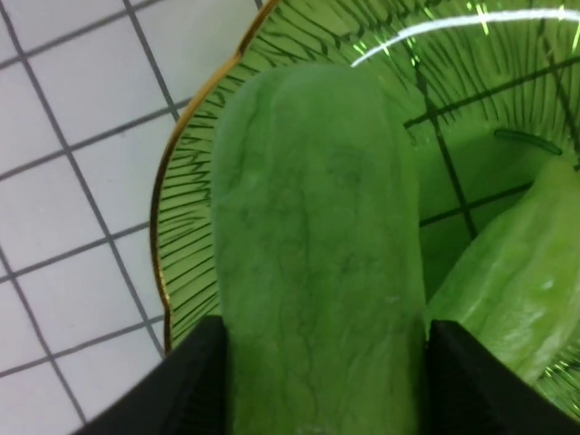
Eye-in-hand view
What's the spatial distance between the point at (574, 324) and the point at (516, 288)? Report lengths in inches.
1.0 inches.
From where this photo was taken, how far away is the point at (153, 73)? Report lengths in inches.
8.8 inches.
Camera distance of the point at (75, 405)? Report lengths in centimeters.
25.3 centimeters.
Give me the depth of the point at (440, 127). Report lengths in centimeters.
21.1 centimeters.
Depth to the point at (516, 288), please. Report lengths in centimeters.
17.5 centimeters.
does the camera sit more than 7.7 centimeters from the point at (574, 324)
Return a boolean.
True
